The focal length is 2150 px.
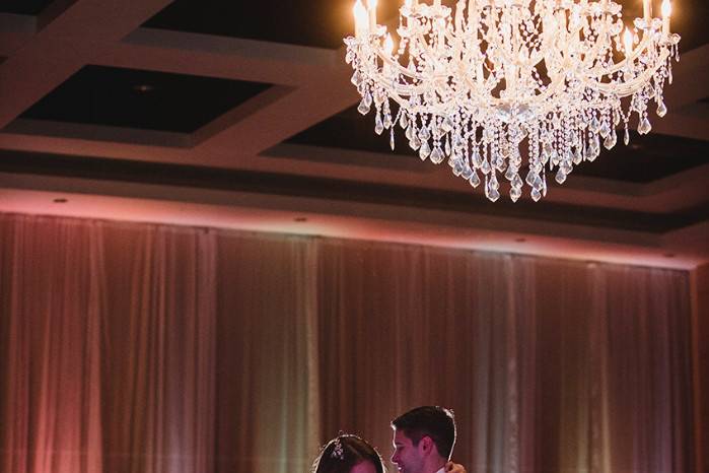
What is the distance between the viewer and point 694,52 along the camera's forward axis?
11.1 metres

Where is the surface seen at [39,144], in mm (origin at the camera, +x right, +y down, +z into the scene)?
(-2049, -596, 13941)

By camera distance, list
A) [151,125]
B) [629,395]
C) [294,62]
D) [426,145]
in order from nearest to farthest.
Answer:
1. [426,145]
2. [294,62]
3. [151,125]
4. [629,395]

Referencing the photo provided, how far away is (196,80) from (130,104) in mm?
888

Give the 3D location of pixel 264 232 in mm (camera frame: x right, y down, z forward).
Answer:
(-711, -28, 16903)

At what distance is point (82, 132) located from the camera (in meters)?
13.9

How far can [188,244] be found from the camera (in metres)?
16.6

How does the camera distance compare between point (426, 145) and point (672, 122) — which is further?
point (672, 122)

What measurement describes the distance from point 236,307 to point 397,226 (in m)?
1.45

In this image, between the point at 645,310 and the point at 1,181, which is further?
the point at 645,310

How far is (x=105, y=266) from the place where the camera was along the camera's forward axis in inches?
636

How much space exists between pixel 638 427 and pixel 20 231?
587 centimetres

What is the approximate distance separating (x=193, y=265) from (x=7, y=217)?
1565 millimetres

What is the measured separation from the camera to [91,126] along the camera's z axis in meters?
13.9

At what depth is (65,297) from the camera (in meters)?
15.9

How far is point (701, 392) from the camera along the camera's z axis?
18.6 m

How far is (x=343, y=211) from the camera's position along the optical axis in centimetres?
1574

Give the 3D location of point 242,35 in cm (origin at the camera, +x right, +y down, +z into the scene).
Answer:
(-59, -106, 1125)

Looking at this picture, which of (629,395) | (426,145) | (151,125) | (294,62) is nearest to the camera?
(426,145)

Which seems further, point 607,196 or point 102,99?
point 607,196

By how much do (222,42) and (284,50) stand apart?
363 millimetres

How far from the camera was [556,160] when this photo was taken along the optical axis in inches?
359

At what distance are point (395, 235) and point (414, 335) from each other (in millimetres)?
954
